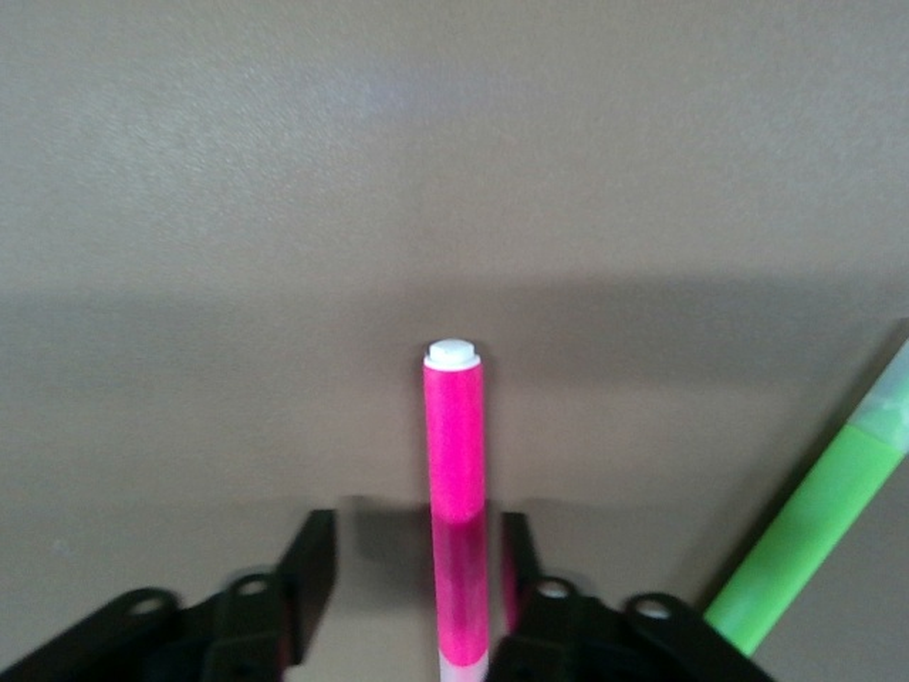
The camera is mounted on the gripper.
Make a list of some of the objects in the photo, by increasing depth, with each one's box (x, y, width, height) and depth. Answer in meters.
pink marker: [423, 340, 66, 342]; 0.141 m
green marker: [704, 342, 205, 313]; 0.147 m

